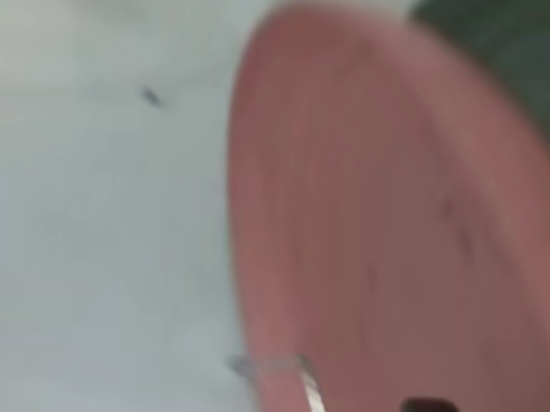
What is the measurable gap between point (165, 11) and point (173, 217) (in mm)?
89

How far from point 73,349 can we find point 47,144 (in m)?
0.08

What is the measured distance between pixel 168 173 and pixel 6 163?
0.06 m

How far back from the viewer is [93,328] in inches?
12.19

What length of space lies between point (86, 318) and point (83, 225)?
3.6cm

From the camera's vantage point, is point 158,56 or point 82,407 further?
point 158,56

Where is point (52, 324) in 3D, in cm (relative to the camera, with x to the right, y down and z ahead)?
(-8.1, 4.3, 30.8)

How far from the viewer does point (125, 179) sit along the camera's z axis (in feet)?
1.08

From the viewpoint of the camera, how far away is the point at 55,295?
1.023 ft

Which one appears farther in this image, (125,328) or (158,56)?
(158,56)

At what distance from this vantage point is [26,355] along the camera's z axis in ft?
1.00

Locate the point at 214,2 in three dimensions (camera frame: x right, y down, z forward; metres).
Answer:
(-0.025, -0.085, 0.361)

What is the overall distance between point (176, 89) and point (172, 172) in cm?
3.6

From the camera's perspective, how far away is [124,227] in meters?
0.32

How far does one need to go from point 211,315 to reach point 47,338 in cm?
6.0

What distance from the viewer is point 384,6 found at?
14.58 inches

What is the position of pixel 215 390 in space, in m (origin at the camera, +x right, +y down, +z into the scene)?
(-0.021, 0.067, 0.308)

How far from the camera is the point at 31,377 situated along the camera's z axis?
0.30 meters

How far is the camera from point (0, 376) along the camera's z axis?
30.0 cm

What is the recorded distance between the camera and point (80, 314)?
12.24 inches
